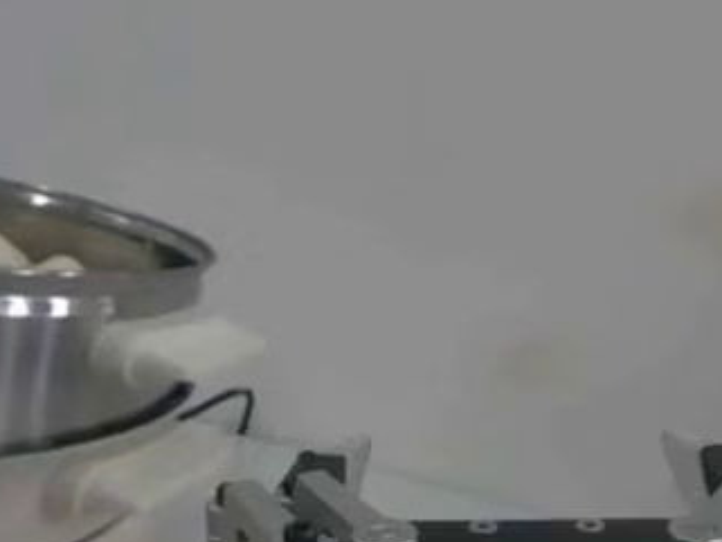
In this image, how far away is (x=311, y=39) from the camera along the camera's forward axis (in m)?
0.705

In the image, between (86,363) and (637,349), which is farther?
(637,349)

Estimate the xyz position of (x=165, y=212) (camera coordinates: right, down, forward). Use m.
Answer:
(-0.183, -0.056, 0.755)

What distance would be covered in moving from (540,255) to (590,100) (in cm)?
14.8

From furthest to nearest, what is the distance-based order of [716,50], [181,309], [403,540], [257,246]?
[257,246]
[716,50]
[181,309]
[403,540]

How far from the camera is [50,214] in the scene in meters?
0.527

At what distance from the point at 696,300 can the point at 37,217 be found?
53.4cm

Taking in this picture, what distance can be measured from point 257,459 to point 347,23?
1.323ft

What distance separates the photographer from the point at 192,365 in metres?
0.330

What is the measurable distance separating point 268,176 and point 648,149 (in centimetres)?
35.4

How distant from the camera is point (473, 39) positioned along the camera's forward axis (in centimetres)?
67.2

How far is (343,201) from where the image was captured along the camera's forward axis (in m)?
0.712

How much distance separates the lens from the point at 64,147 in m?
0.770

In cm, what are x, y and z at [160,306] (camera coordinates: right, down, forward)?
(-8.9, 1.6, 36.1)

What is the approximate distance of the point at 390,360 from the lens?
71.5cm

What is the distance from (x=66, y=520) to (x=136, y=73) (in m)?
0.505

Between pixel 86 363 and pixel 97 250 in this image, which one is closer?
pixel 86 363

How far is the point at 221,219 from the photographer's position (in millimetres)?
741

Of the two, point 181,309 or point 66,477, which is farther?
point 181,309

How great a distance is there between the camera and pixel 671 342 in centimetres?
65.8

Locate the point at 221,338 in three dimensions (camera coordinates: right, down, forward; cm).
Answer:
(-6.5, 3.2, 37.3)

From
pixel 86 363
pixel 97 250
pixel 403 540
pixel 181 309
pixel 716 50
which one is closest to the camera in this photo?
pixel 403 540

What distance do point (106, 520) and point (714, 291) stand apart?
528mm
